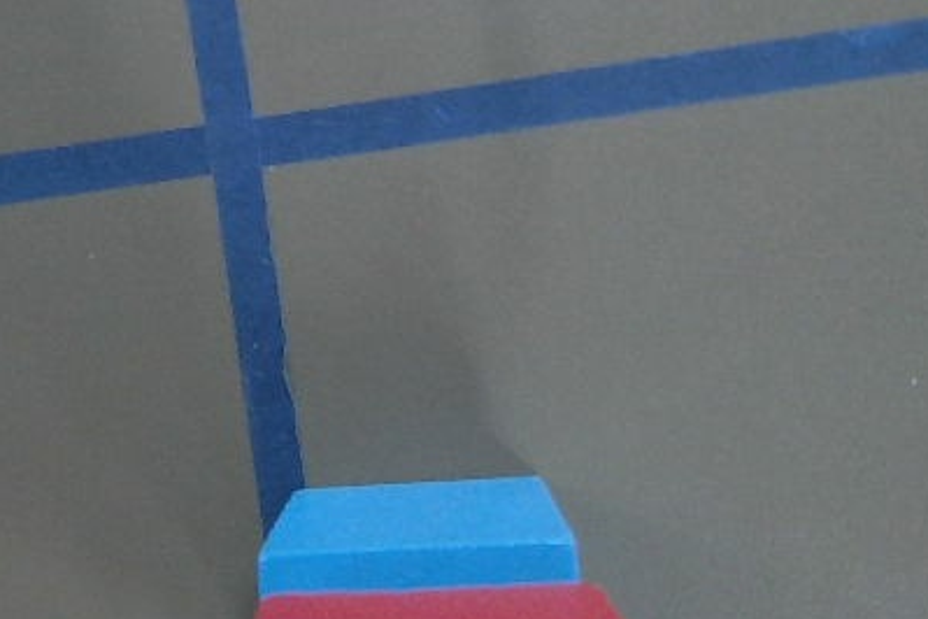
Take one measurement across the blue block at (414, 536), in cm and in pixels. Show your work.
True span ≈ 5.0 cm
Endpoints: (263, 545), (570, 528)
Apparent span = √((570 - 263)² + (545 - 528)²) = 307 px
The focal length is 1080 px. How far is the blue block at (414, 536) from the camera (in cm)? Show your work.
Depth = focal length · true span / apparent span = 1080 · 5.0 / 307 = 17.6 cm
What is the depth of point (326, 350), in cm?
21.9
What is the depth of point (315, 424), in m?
0.220
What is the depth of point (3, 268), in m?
0.222
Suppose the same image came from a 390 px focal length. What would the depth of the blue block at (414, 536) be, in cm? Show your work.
Depth = focal length · true span / apparent span = 390 · 5.0 / 307 = 6.4 cm
